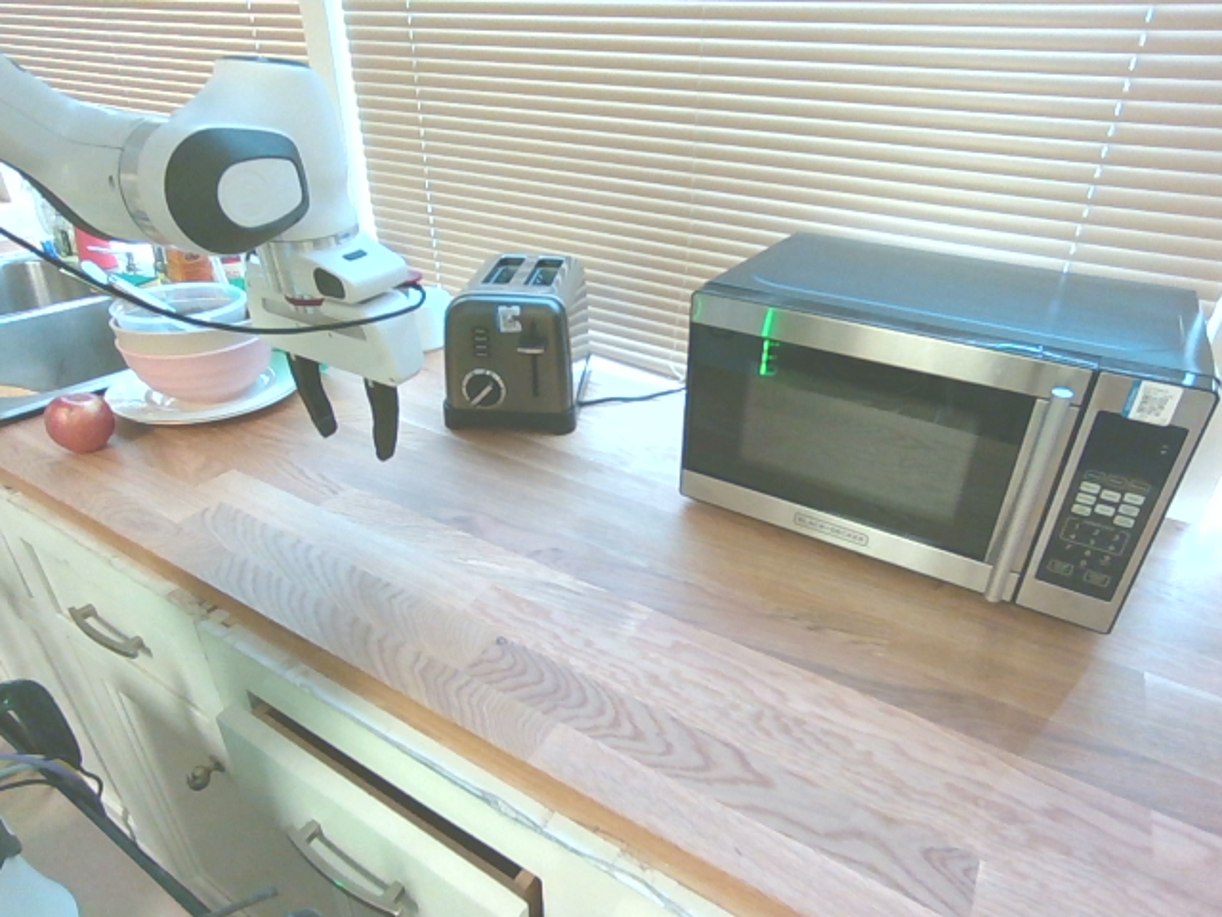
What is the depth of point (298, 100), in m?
0.57
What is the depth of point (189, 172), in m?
0.50
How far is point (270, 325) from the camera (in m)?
0.72
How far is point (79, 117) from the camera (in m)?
0.54
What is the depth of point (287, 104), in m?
0.56
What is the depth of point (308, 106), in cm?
57.3
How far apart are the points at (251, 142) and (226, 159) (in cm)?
2.5
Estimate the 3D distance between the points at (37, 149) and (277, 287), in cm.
17.7
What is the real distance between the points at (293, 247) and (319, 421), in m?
0.20
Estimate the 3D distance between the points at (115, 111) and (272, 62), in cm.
11.8
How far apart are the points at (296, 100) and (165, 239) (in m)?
0.14
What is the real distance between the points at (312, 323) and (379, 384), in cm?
8.1
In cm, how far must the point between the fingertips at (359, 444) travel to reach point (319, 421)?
4.7
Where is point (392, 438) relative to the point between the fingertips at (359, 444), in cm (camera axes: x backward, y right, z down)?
3.3, 4.2, -0.5
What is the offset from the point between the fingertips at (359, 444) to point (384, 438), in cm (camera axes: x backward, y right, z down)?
4.3, 3.8, -0.5
